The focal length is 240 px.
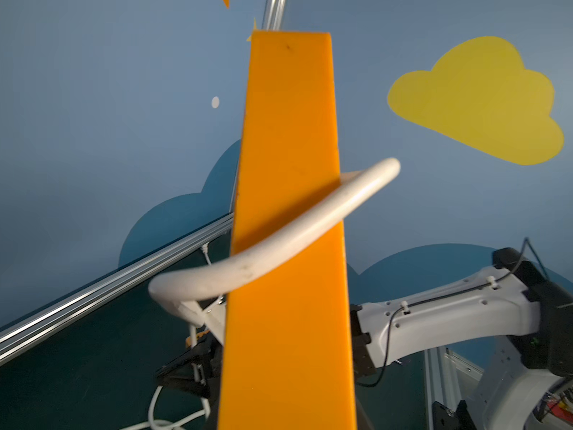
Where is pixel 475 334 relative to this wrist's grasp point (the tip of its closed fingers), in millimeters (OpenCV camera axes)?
(215, 70, 175)

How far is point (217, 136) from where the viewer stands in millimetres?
621

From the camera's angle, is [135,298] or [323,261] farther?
[135,298]

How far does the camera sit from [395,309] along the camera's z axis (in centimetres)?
29.9

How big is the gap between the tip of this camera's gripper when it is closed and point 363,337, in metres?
0.224

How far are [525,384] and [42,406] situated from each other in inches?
26.64

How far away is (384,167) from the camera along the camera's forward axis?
0.075 meters

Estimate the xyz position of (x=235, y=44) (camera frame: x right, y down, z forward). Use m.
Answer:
(-0.112, -0.347, 0.552)

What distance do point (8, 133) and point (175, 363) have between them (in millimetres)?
330

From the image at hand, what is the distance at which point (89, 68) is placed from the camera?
335 mm

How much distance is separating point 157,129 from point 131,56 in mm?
116

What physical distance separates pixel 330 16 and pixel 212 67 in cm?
29.7

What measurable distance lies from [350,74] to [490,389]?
2.082 ft

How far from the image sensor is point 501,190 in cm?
54.9

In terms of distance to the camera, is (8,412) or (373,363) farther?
(8,412)

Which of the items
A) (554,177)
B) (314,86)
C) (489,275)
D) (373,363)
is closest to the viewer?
(314,86)

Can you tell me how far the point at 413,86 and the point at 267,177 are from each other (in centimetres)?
62.3

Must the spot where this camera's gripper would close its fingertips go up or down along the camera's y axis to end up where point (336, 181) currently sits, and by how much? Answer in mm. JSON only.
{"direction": "up", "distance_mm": 65}

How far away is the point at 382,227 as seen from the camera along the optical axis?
667 millimetres

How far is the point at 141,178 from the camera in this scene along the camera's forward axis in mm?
479

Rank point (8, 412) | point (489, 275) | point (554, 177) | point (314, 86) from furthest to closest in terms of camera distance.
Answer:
point (554, 177), point (8, 412), point (489, 275), point (314, 86)

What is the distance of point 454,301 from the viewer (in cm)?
28.0

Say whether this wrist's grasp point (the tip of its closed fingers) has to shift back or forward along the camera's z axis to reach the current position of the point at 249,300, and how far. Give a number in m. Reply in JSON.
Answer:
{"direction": "back", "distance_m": 0.036}

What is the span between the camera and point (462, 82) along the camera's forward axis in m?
0.527

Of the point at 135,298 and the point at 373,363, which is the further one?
the point at 135,298

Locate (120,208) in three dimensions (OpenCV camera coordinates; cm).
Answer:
(-32.2, -1.0, 46.5)

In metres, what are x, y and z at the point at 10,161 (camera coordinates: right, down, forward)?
(-0.343, -0.062, 0.298)
